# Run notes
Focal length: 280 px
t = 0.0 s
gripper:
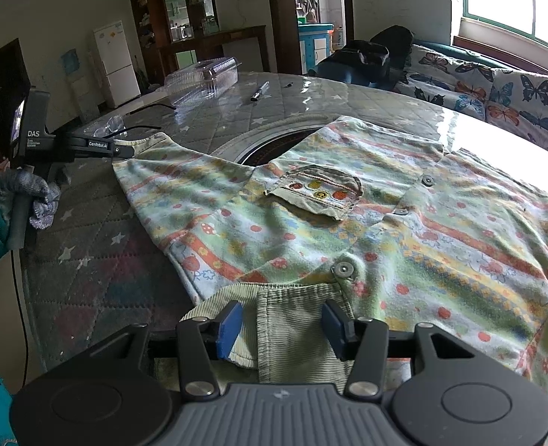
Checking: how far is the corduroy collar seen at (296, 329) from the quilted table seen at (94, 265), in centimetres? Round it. about 20cm
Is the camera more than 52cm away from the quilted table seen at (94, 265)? nope
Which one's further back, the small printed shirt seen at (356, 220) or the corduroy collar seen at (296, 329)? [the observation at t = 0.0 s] the small printed shirt
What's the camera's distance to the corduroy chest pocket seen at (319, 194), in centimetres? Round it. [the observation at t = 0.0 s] about 26cm
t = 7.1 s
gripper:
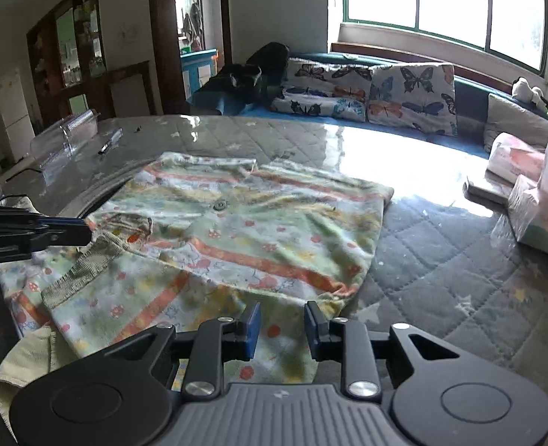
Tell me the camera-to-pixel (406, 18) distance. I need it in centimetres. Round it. about 184cm
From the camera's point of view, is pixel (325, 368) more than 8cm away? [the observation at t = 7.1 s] yep
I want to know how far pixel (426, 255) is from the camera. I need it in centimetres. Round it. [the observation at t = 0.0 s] about 19cm
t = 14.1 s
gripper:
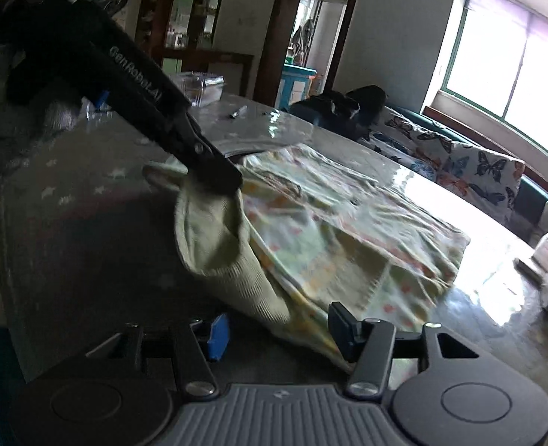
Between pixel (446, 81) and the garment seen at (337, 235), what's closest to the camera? the garment seen at (337, 235)
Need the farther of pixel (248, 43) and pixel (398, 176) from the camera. pixel (248, 43)
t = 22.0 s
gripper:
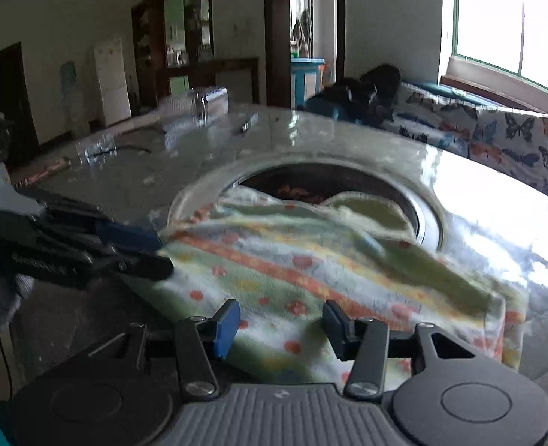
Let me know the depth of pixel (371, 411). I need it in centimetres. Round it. about 4cm
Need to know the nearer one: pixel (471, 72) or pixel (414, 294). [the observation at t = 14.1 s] pixel (414, 294)
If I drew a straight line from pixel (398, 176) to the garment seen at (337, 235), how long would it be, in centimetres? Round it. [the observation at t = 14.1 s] about 33cm
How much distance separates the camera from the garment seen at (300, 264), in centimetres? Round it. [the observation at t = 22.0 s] about 19cm
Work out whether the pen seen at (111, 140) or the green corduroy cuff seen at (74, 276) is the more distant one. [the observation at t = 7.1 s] the pen
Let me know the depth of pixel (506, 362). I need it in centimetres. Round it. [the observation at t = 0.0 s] about 11cm
